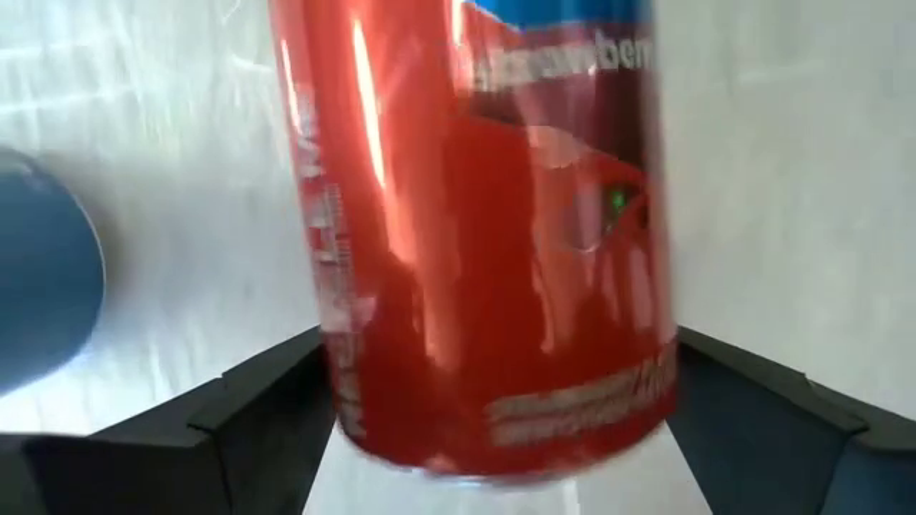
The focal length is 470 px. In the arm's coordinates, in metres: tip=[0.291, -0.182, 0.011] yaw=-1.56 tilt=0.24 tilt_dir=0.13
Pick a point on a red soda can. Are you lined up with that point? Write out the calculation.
Red soda can: at (473, 112)
Where the gripper would land: (504, 342)
Gap right in the picture ~ -0.008 m
Gap up in the picture ~ 0.044 m
Picture right, in the arm's axes = (cos(yaw), sin(yaw)) = (cos(-1.56), sin(-1.56)) = (0.011, -1.000)
Picture up, in the arm's axes = (-sin(yaw), cos(yaw)) = (1.000, 0.011)
Move = gap right * picture right + gap up * picture up = -0.008 * (0.011, -1.000) + 0.044 * (1.000, 0.011) = (0.044, 0.008) m
Goal = tip + move = (0.291, -0.182) + (0.044, 0.008) = (0.335, -0.174) m
Distance to move = sqrt(0.044**2 + 0.008**2) = 0.045 m
Lined up (within 0.02 m)? 0.045 >= 0.02, so no
